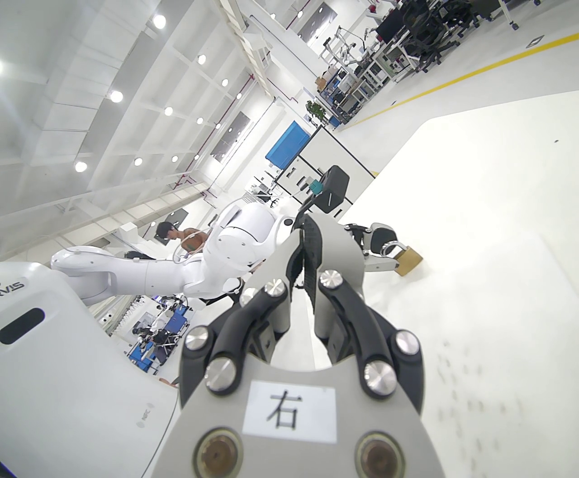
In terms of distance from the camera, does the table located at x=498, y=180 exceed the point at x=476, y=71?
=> nope
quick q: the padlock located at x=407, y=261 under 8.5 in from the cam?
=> nope
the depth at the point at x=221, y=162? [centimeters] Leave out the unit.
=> 596.4
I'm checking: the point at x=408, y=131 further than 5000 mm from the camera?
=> nope
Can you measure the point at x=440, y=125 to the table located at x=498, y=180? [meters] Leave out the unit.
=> 0.304
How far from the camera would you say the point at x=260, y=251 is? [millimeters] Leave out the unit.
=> 356
